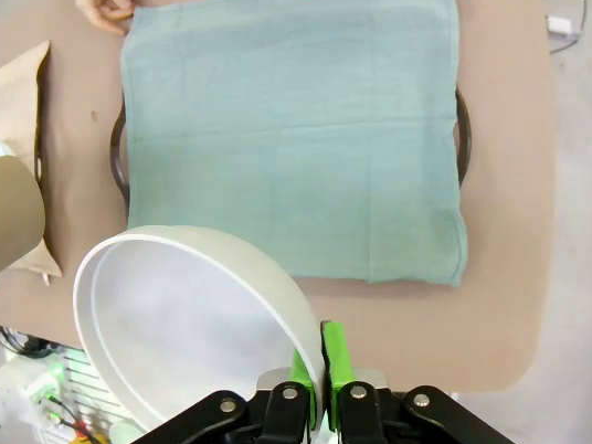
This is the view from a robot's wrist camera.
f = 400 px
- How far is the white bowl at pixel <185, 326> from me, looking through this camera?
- Somewhere near 17.2cm.
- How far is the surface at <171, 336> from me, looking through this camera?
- Somewhere near 17.5cm.
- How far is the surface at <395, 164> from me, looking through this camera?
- Somewhere near 41.9cm.
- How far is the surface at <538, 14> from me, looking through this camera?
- Somewhere near 36.4cm.
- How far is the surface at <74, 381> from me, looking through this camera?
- Somewhere near 77.5cm.
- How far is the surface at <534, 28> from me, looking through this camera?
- Somewhere near 36.8cm.
